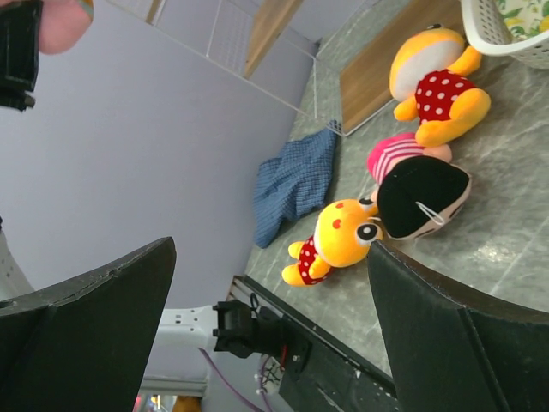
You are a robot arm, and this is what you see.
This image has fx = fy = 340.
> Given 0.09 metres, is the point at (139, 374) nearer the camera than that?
no
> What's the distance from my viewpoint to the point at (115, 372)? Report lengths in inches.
3.9 inches
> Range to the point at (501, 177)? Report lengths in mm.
404 millimetres
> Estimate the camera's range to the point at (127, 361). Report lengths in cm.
10.6 centimetres
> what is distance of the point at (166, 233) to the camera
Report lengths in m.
0.839 metres
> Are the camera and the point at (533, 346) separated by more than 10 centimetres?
no
